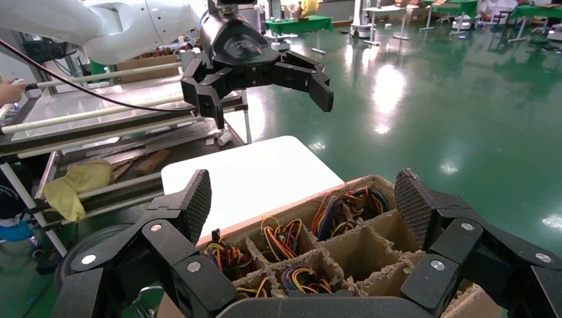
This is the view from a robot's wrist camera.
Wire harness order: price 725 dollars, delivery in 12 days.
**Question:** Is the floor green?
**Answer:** Yes, it's green.

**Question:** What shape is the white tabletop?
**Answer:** Rectangular with rounded corners.

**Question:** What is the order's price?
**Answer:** The order's price is 725 dollars.

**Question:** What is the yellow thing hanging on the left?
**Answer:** It looks like a yellow cloth draped over a rail.

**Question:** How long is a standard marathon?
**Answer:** About 42.2 kilometres.

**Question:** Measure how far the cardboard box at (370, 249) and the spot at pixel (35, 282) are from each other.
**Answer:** 163.7 centimeters

